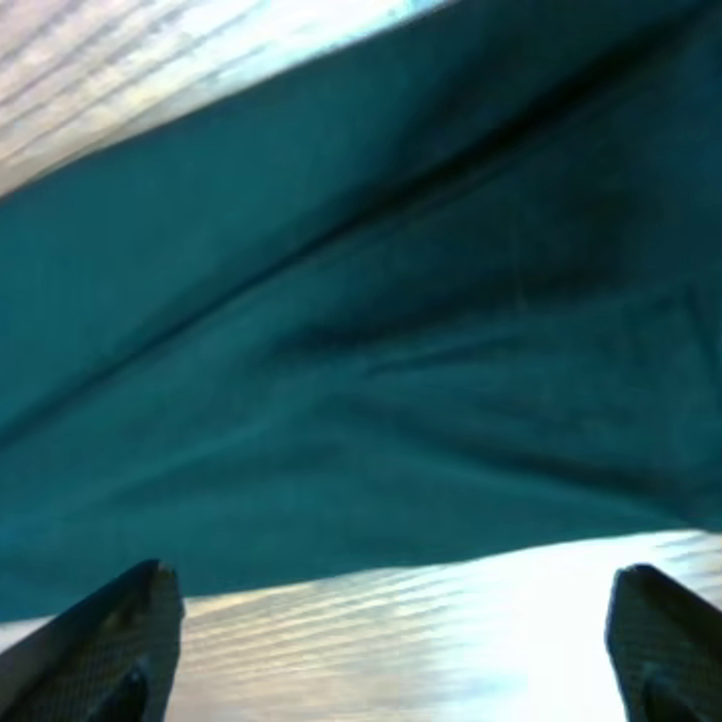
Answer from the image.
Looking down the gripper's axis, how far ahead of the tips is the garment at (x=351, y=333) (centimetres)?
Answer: 13.3
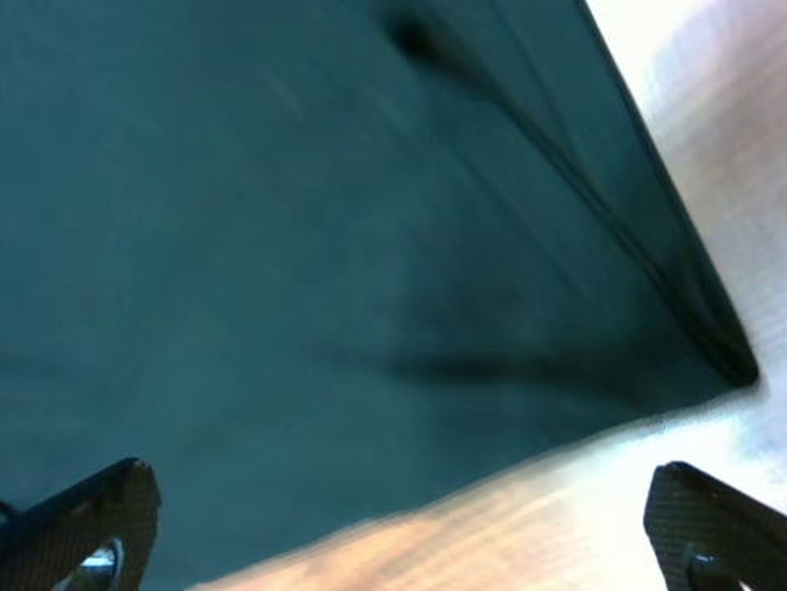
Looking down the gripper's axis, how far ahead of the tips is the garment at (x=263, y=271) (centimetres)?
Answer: 11.5
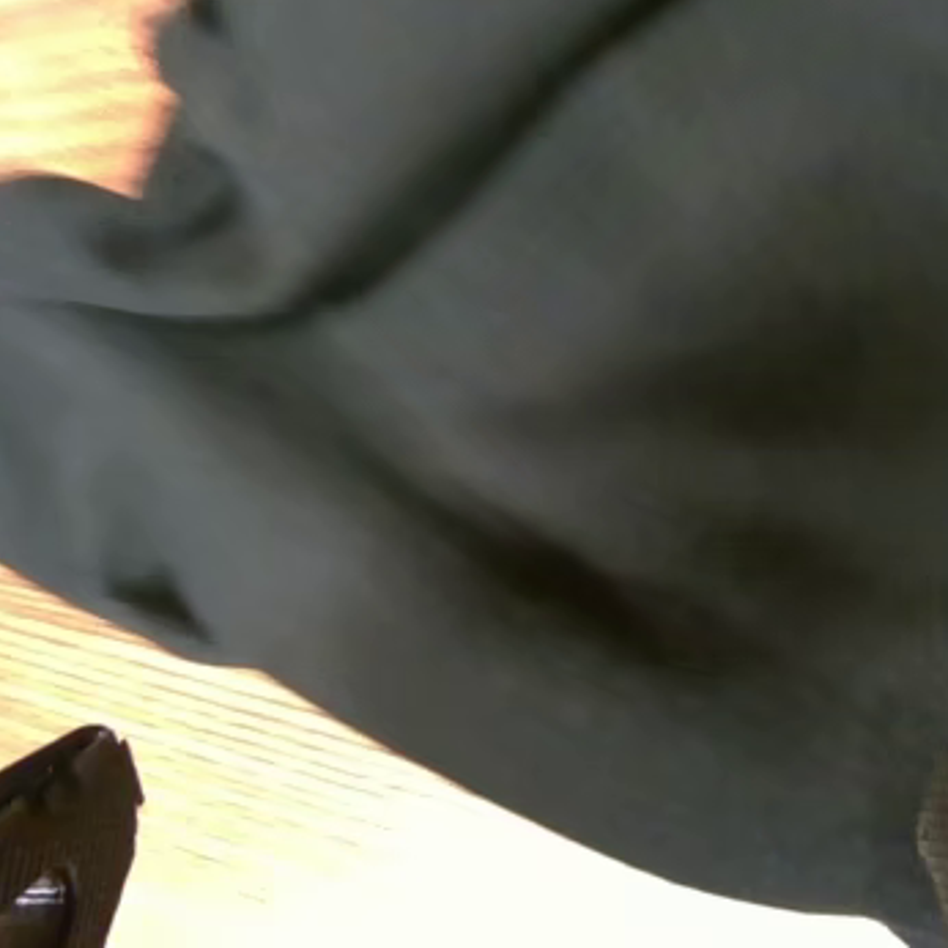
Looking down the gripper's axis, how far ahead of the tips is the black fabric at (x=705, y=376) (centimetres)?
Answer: 8.3
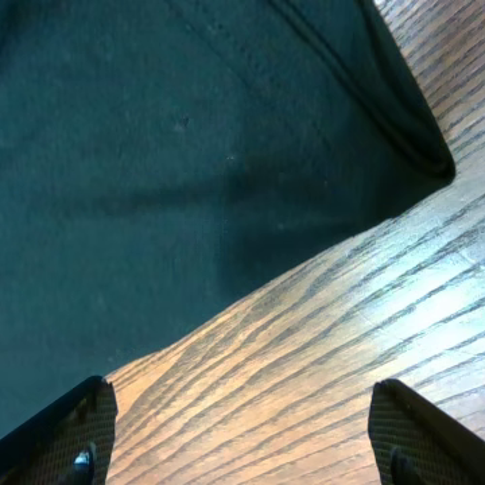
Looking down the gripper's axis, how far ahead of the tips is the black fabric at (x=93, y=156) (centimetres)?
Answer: 7.0
